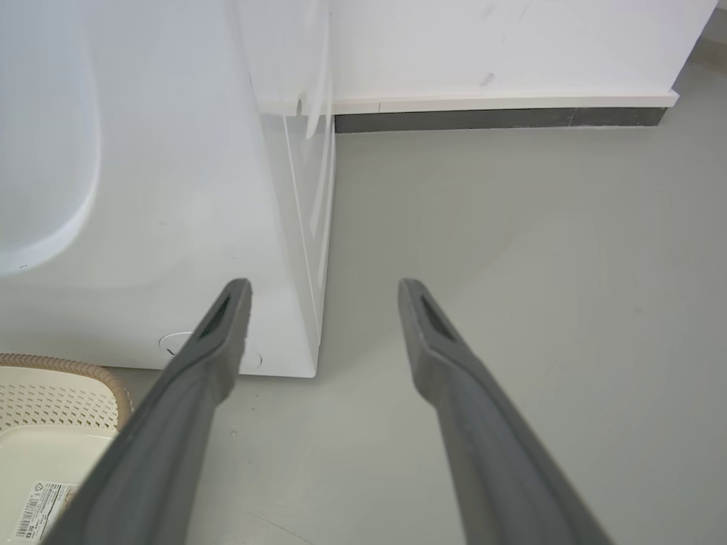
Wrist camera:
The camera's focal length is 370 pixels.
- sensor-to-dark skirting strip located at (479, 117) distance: 31.9 inches
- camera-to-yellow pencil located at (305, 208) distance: Yellow pencil not visible
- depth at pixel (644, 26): 26.5 inches
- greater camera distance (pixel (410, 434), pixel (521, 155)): Pixel (521, 155)
